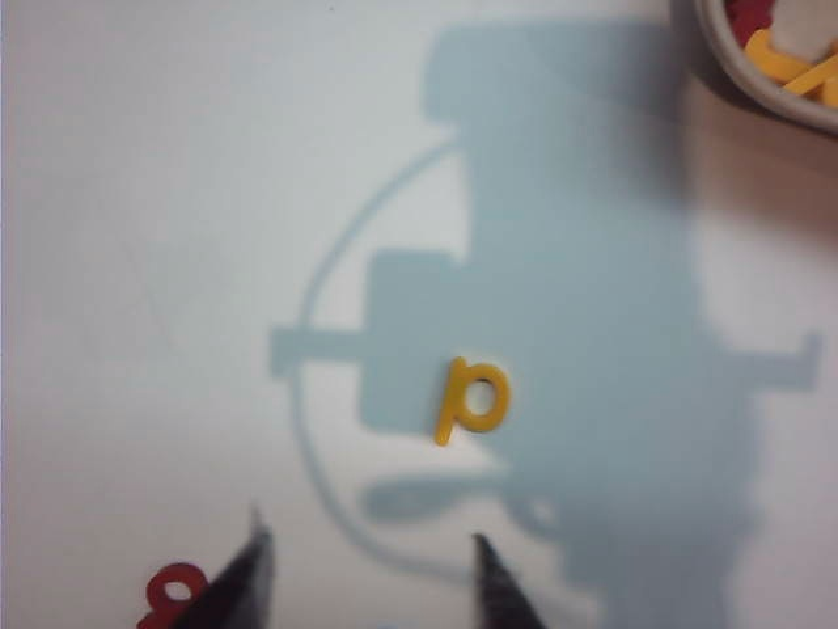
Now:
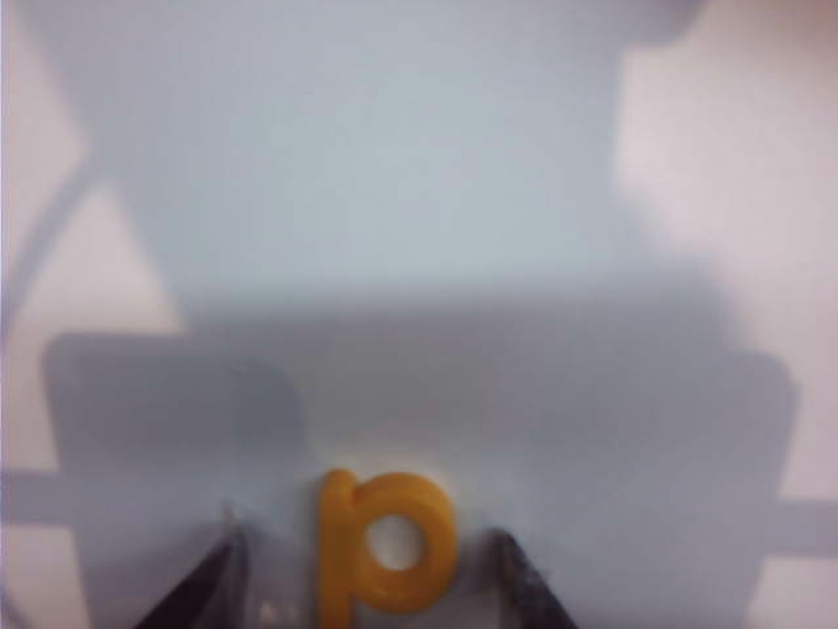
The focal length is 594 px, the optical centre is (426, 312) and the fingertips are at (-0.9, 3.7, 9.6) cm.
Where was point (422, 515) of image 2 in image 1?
[497, 382]
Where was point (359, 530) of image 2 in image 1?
[465, 385]
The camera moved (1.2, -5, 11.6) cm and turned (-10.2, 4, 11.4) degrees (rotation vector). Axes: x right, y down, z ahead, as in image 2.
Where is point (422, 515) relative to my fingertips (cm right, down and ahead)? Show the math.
Same point in image 1: (497, 382)
Lens distortion: small
Without the rotation = (497, 382) rotated by (10.2, -4, -11.4) degrees = (457, 265)
Disparity in y = 265 − 515 = -250 px
Pixels from centre = 265 − 312 = -47 px
Depth = (focal length × move down − pixels from centre × move ahead) / disparity = (594 × (-5) − (-47) × 11.6) / (-250) = (-2970 − (-545.2)) / (-250) = -2424.8 / (-250) = 9.7 cm
Right of the camera = (x − centre x) × depth / focal length = (422 − 426) × 9.7 / 594 = -0.1 cm
Down from the camera = (y − centre y) × depth / focal length = (515 − 312) × 9.7 / 594 = 3.3 cm
From the fingertips = (right, down, depth) − fingertips = (-0.1, 3.3, 9.7) − (-0.9, 3.7, 9.6) = (0.8, -0.4, 0.1) cm
Would closing now pinch that exact spot? yes
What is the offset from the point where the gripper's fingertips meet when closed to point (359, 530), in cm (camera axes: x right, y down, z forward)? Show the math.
Same point in image 1: (465, 385)
Lens distortion: small
Without the rotation = (465, 385) rotated by (10.2, -4, -11.4) degrees = (427, 274)
Disparity in y = 274 − 530 = -256 px
Pixels from centre = 274 − 312 = -38 px
Depth = (focal length × move down − pixels from centre × move ahead) / disparity = (594 × (-5) − (-38) × 11.6) / (-256) = (-2970 − (-440.8)) / (-256) = -2529.2 / (-256) = 9.9 cm
Right of the camera = (x − centre x) × depth / focal length = (359 − 426) × 9.9 / 594 = -1.1 cm
Down from the camera = (y − centre y) × depth / focal length = (530 − 312) × 9.9 / 594 = 3.6 cm
From the fingertips = (right, down, depth) − fingertips = (-1.1, 3.6, 9.9) − (-0.9, 3.7, 9.6) = (-0.2, -0.1, 0.3) cm
Would closing now pinch that exact spot? yes
